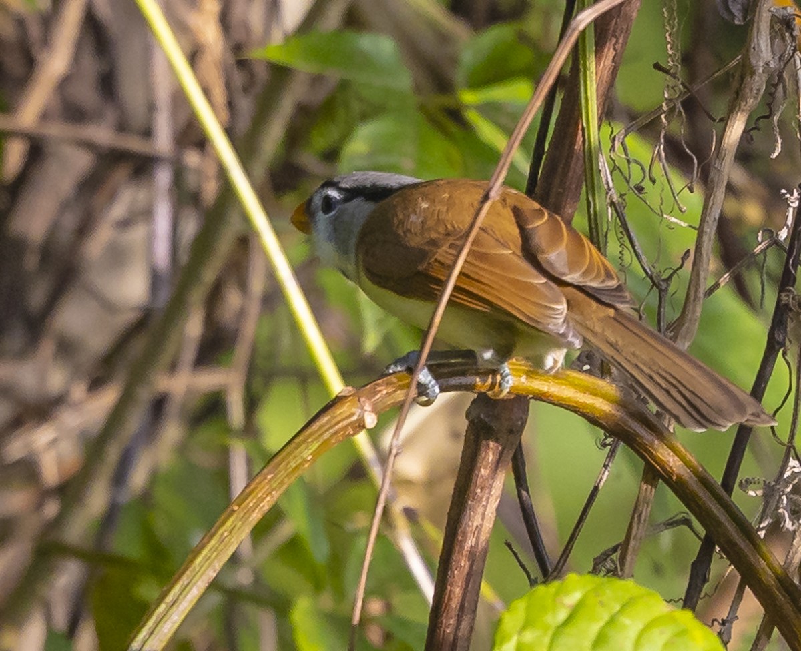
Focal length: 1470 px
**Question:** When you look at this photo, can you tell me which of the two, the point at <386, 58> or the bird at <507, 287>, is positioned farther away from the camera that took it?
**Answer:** point at <386, 58>

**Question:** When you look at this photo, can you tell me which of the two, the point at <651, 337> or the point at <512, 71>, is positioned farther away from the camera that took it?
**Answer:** point at <512, 71>

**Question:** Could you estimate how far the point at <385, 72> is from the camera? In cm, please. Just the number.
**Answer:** 55.0

